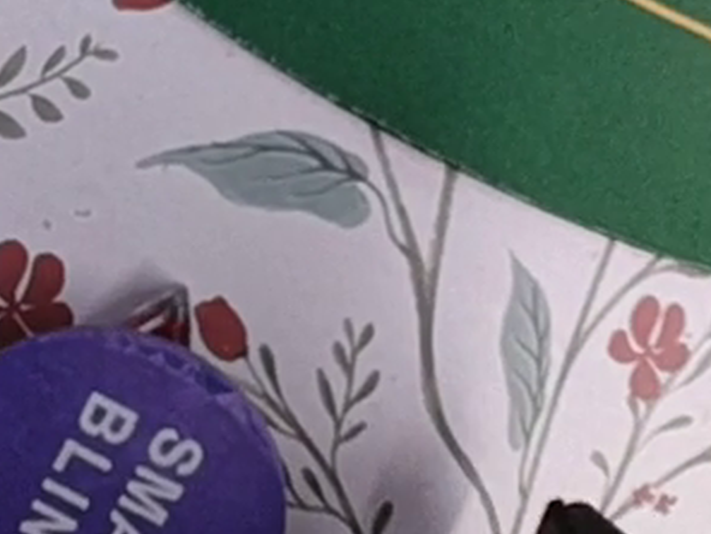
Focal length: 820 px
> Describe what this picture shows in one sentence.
A purple disc with white lettering is at the lower left on a white floral-patterned surface, with a green surface with a curved edge at the top right.
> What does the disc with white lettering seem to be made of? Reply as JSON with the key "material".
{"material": "plastic"}
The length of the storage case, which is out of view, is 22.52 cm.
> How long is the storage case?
The storage case is 22.52 cm long.
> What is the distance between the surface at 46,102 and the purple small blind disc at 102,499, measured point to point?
about 5 centimetres
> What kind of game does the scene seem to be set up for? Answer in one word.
Poker
